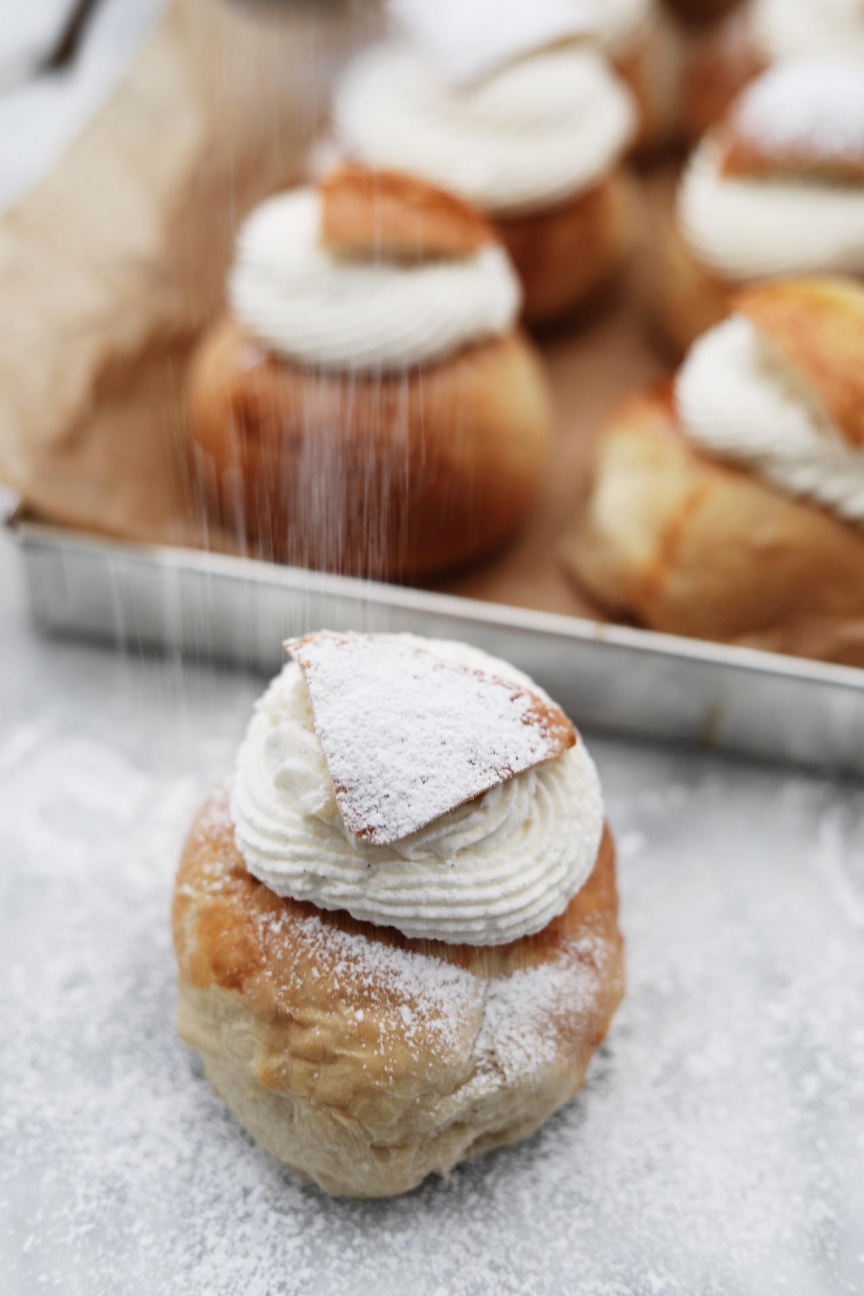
the golden brown bun crust located at column 374, row 1027 longest visible dimension: 8 cm
the blurred bun in background located at column 370, row 383 physical width: 9 cm
depth of the whipped cream swirl located at column 428, row 866: 35 cm
farther from viewpoint the blurred bun in background located at column 370, row 383 vs the bun lid triangle located at column 417, row 730: The blurred bun in background
the golden brown bun crust located at column 374, row 1027 z distance from camera: 35 cm
